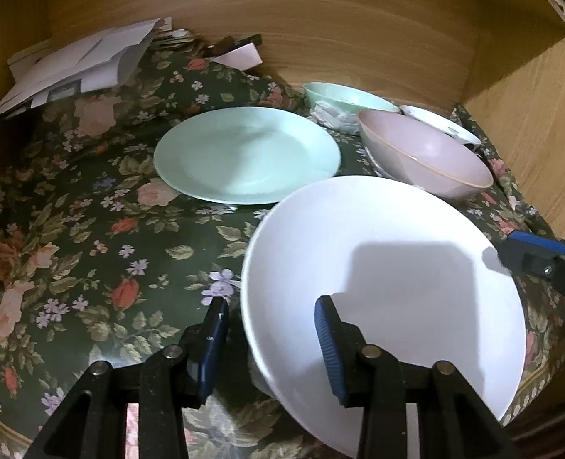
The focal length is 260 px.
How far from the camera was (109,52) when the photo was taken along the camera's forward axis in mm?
141

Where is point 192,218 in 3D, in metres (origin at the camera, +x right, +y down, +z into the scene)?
(-0.067, -0.008, 0.180)

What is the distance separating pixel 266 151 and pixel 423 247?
0.18m

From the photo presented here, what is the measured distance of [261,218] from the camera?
0.605ft

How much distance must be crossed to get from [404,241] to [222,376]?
0.15m

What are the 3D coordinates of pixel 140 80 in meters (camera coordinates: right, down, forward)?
(-0.150, -0.162, 0.207)

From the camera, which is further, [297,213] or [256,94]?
[256,94]

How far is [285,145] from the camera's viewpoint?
26.8 cm

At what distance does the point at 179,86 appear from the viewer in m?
0.23

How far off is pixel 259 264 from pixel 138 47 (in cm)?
24.2

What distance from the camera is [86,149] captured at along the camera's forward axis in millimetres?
227

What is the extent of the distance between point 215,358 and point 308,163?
0.677ft

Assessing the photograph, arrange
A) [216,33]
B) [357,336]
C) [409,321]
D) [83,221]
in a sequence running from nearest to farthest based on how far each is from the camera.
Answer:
1. [357,336]
2. [409,321]
3. [83,221]
4. [216,33]

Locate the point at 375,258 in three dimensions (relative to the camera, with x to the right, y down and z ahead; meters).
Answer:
(0.064, 0.019, 0.166)

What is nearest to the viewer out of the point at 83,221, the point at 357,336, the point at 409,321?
the point at 357,336

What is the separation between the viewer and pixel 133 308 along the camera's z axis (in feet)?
0.40

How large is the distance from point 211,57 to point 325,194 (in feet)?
0.80

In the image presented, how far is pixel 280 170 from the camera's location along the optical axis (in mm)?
236

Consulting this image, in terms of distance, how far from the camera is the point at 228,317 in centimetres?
11.3

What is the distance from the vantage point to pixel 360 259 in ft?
0.54

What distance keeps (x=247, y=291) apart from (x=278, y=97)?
0.29m

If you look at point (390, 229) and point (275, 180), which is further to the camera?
point (275, 180)

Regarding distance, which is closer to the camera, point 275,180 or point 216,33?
point 275,180
